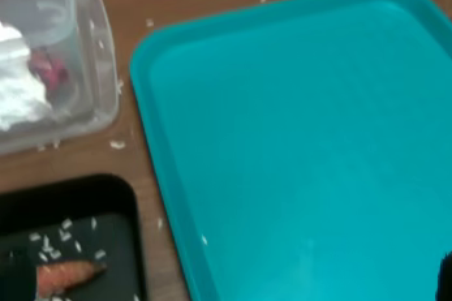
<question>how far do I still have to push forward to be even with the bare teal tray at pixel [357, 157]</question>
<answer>215 millimetres.</answer>
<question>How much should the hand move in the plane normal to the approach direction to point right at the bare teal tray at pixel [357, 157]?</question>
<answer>Right 93 millimetres; down 102 millimetres.</answer>
